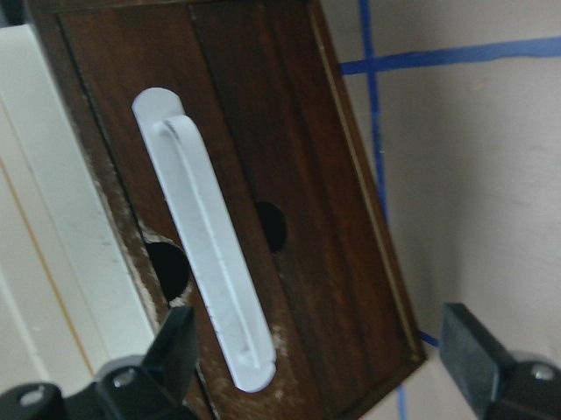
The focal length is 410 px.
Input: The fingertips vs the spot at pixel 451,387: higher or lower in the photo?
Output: higher
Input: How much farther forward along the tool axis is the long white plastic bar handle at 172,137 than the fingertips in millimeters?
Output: 96
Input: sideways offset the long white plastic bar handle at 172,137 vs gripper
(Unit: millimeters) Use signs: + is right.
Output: -82
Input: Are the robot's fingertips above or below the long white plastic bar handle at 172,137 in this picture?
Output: below
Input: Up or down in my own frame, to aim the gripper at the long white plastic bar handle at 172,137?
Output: up
